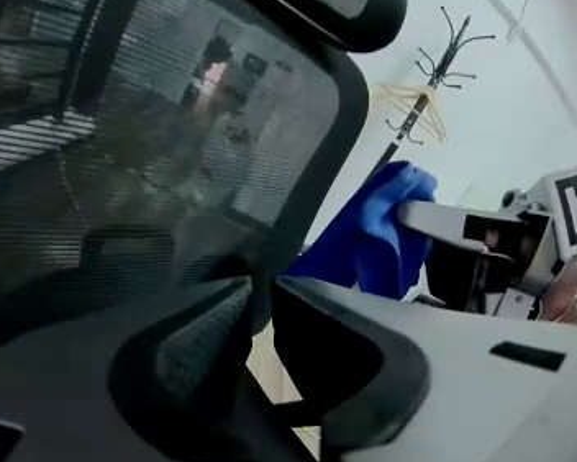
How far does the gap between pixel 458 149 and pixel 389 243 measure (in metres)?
1.688

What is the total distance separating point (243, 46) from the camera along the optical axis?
0.604 feet

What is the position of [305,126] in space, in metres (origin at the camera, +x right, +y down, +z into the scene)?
(0.025, -0.138, 0.312)

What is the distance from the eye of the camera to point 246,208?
315 mm

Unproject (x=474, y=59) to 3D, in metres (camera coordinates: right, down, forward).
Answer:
(1.203, -0.956, 1.113)

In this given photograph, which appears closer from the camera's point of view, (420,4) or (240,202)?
(240,202)

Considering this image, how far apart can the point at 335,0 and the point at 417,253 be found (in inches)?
10.66

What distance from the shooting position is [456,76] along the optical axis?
1.142m

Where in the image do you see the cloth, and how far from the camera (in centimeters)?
[377,235], 20.8 centimeters

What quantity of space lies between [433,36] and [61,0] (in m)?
1.686

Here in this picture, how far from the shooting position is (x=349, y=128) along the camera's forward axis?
35.1 cm

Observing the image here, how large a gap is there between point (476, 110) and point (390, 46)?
736 millimetres

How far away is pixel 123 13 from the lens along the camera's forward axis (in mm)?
104

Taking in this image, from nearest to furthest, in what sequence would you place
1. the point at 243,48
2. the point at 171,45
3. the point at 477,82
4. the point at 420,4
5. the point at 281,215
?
the point at 171,45 → the point at 243,48 → the point at 281,215 → the point at 420,4 → the point at 477,82

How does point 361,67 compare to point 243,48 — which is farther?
point 361,67

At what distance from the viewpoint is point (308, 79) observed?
26.6 centimetres

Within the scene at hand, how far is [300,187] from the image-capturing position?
14.59 inches

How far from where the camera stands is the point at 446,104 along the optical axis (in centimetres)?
126.6
